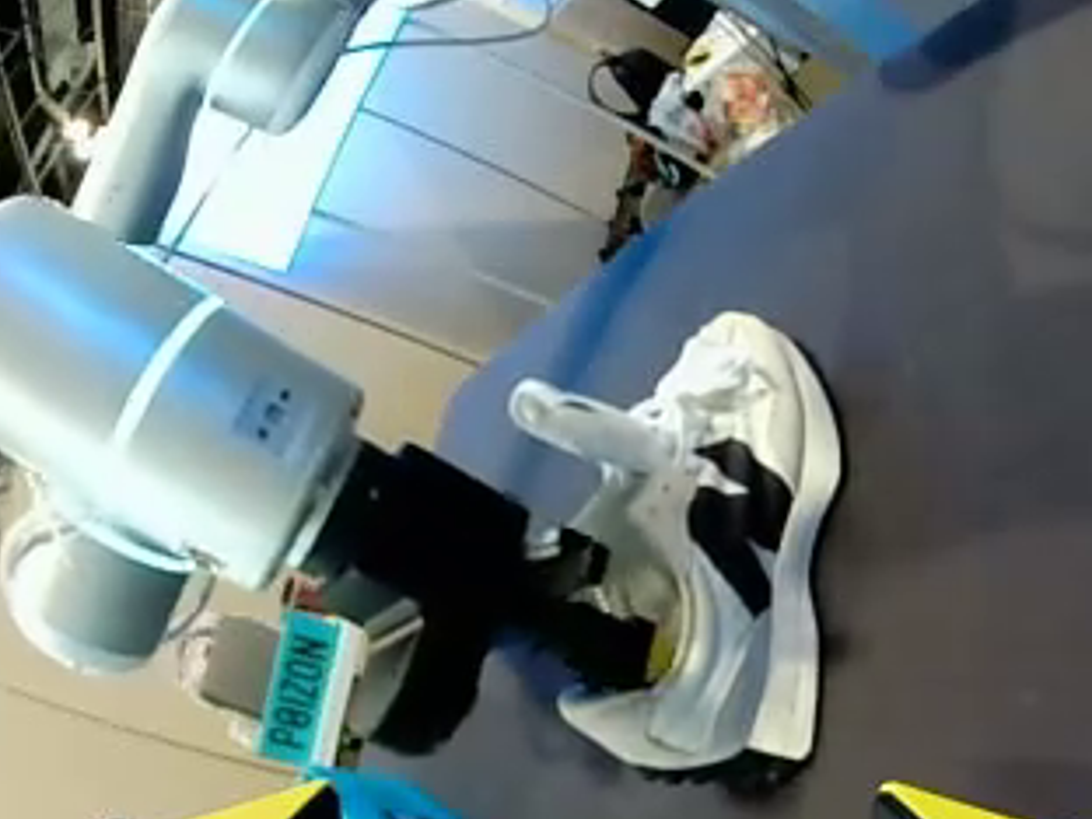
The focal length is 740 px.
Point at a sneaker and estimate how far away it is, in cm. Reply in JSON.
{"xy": [722, 474], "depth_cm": 38.5}
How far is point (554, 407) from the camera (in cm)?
35.6
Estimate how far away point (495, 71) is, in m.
2.529
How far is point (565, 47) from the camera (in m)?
2.699
